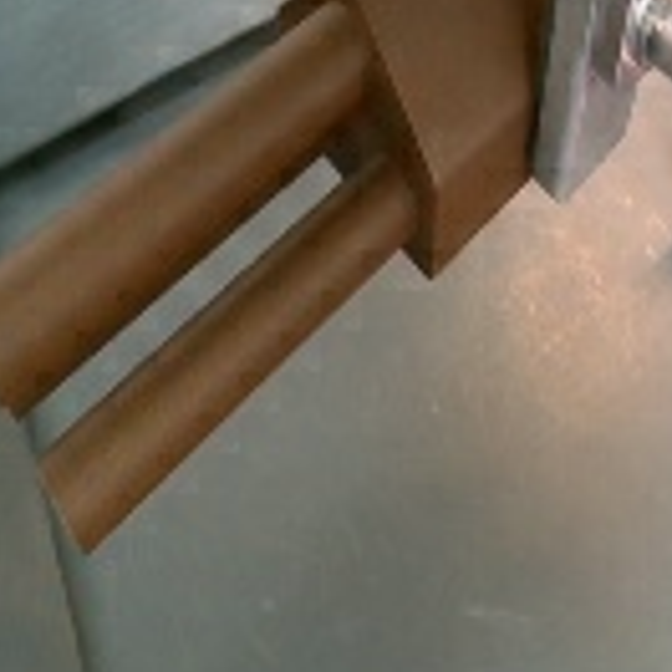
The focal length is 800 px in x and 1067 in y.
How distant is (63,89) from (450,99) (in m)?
0.20

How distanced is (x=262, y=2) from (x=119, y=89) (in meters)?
0.06

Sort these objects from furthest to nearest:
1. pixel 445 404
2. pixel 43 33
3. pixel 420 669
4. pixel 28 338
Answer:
pixel 43 33 > pixel 445 404 > pixel 420 669 > pixel 28 338

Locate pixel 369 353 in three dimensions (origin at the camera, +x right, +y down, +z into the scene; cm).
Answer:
(1.0, 0.4, 23.8)

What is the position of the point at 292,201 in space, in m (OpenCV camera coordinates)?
(-0.014, -0.034, 0.265)

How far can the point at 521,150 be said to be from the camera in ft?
0.42

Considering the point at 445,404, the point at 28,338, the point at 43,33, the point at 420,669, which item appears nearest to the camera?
the point at 28,338

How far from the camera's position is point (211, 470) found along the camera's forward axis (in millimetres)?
230

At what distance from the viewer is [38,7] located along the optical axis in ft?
0.89

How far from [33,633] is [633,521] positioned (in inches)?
5.86

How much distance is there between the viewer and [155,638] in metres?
0.21

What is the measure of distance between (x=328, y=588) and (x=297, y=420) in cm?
3.8

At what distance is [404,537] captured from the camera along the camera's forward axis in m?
0.21

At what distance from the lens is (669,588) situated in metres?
0.20

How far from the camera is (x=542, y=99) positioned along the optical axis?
0.400 ft

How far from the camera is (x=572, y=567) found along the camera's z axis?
20.4 cm

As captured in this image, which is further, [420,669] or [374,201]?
[420,669]

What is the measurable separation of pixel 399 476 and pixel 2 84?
166 mm

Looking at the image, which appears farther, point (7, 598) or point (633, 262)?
point (633, 262)

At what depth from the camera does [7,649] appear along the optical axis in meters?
0.20

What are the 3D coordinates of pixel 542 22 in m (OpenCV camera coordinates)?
(0.033, -0.038, 0.122)

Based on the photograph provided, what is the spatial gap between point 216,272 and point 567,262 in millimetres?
110

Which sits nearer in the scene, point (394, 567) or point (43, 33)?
point (394, 567)
